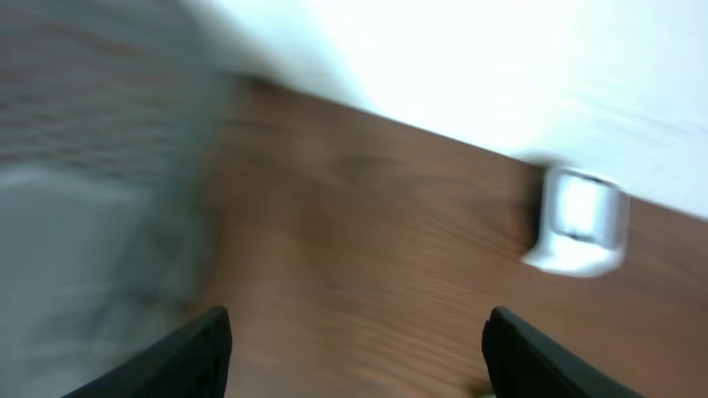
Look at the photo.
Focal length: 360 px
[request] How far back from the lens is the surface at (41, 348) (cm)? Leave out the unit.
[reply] 31.1
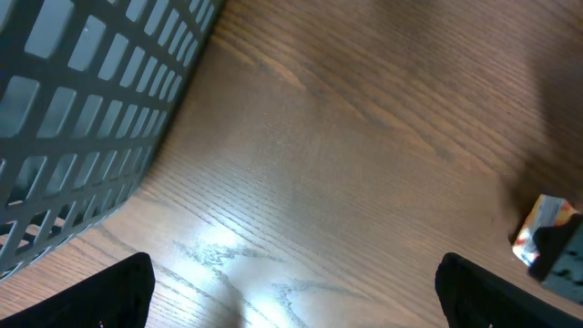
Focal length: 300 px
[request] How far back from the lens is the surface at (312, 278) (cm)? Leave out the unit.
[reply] 34.2
